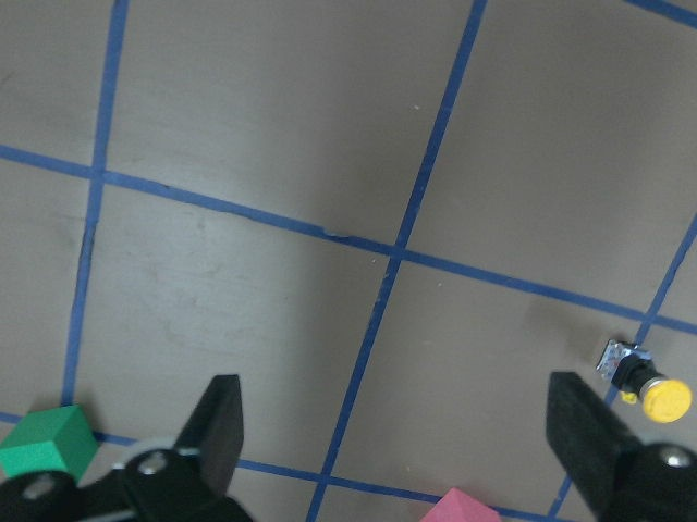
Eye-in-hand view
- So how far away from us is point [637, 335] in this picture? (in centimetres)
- The distance between the camera and point [637, 335] comes out to 46.7 cm.
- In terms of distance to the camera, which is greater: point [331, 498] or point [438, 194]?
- Comparing how far point [331, 498] and point [438, 194] are from the camera, the farther is point [331, 498].
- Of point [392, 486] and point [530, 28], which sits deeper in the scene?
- Of point [392, 486] and point [530, 28], the more distant from the viewpoint is point [392, 486].
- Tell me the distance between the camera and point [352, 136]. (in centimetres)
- The camera is separated from point [352, 136] by 39.6 cm.
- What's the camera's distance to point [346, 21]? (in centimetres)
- The estimated depth of point [346, 21] from the camera is 36.9 cm.
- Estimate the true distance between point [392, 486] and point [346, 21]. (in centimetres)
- The segment joining point [392, 486] and point [346, 21] has a length of 42.3 cm.
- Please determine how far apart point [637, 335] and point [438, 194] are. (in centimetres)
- The direct distance between point [637, 335] and point [438, 194] works out to 23.3 cm.
